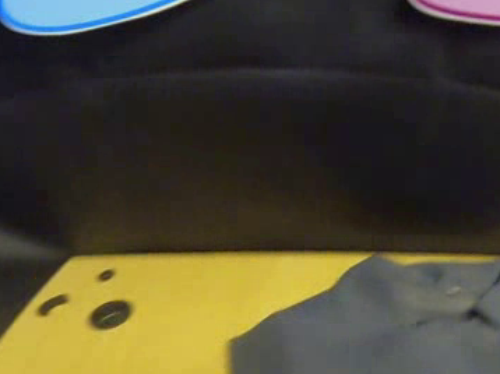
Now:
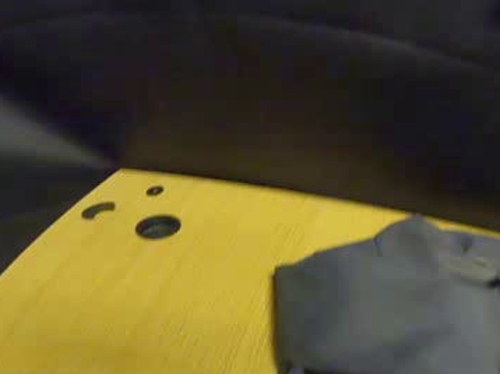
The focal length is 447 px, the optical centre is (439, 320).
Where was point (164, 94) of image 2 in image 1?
[85, 174]
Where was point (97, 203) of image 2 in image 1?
[50, 297]
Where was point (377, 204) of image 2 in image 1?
[335, 249]
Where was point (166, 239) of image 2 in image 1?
[120, 326]
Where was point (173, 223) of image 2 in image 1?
[126, 308]
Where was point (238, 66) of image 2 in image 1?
[146, 131]
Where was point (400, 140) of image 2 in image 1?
[335, 176]
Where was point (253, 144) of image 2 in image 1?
[187, 210]
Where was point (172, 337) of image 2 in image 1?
out of view
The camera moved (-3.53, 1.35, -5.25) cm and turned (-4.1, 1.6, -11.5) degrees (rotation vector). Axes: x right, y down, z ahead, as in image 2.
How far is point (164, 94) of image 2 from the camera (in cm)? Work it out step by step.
In image 1: (85, 174)
Lens distortion: too large to triangulate
Depth by eye ~ 37.0 cm
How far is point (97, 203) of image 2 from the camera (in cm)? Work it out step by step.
In image 1: (50, 297)
Lens distortion: too large to triangulate
Depth by eye ~ 44.0 cm
